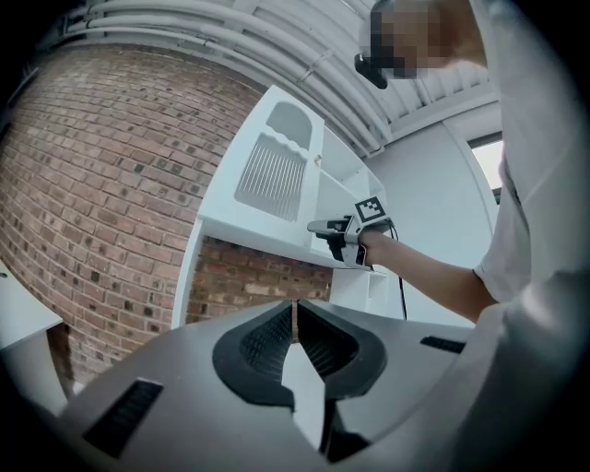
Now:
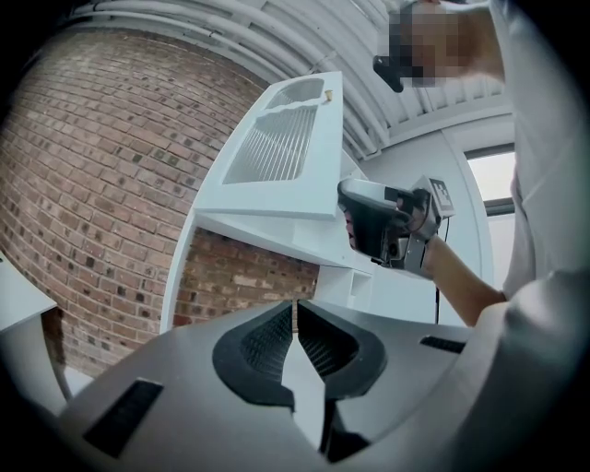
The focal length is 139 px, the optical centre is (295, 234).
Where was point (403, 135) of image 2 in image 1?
[405, 130]
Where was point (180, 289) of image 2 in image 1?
[190, 302]
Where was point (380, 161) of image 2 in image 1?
[383, 158]
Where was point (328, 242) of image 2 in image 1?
hidden
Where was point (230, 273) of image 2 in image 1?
[242, 282]
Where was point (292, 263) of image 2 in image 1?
[304, 267]
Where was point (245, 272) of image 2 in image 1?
[257, 280]
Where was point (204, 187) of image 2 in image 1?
[208, 194]
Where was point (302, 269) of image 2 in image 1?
[315, 273]
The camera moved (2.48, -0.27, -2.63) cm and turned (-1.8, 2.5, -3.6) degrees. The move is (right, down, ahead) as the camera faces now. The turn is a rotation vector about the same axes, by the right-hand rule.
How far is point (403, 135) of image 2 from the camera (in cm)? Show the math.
In image 1: (405, 130)
Lens distortion: too large to triangulate
Depth ≈ 108.9 cm
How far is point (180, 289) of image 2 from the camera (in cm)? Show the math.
In image 1: (190, 302)
Lens distortion: too large to triangulate
Depth ≈ 45.4 cm
